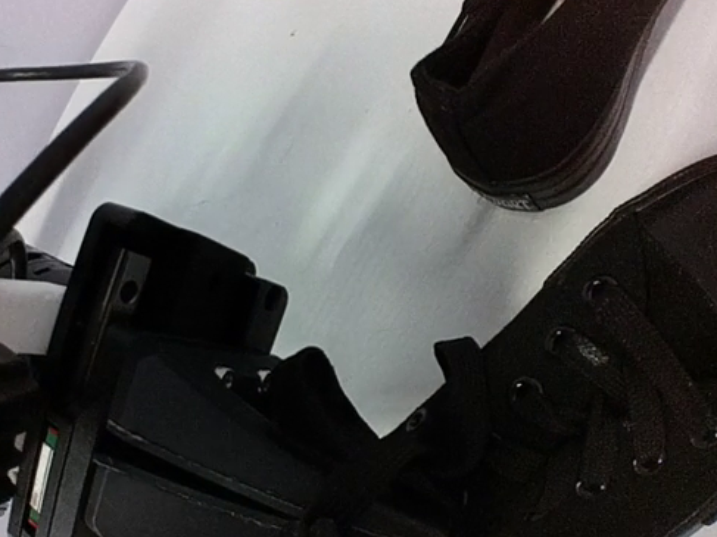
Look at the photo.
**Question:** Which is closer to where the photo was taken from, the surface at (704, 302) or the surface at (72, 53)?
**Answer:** The surface at (704, 302)

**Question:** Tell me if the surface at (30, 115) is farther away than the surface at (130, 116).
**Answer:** Yes

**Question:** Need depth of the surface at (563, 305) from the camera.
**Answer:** About 127 mm

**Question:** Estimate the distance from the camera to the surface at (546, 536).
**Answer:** About 112 mm

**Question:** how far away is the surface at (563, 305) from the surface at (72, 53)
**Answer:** About 583 mm

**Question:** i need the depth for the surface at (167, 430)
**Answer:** About 97 mm

